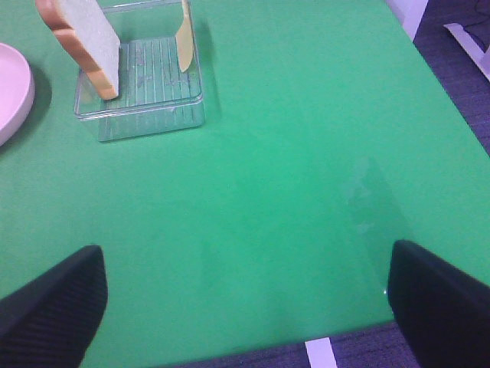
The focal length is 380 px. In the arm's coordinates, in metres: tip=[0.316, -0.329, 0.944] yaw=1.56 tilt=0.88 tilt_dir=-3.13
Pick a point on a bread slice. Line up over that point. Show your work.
Bread slice: at (77, 22)
Where the gripper would land: (243, 340)
Gap right in the picture: about -0.168 m
Gap up in the picture: about 0.290 m
Picture right, in the arm's axes = (cos(yaw), sin(yaw)) = (cos(1.56), sin(1.56)) = (0.011, 1.000)
Picture up, in the arm's axes = (-sin(yaw), cos(yaw)) = (-1.000, 0.011)
Move = gap right * picture right + gap up * picture up = -0.168 * (0.011, 1.000) + 0.290 * (-1.000, 0.011) = (-0.292, -0.165) m
New position = tip + move = (0.316, -0.329) + (-0.292, -0.165) = (0.024, -0.494) m
Length of the move = sqrt((-0.292)^2 + (-0.165)^2) = 0.335 m
Lined up before moving (within 0.02 m)? 0.335 >= 0.02, so no
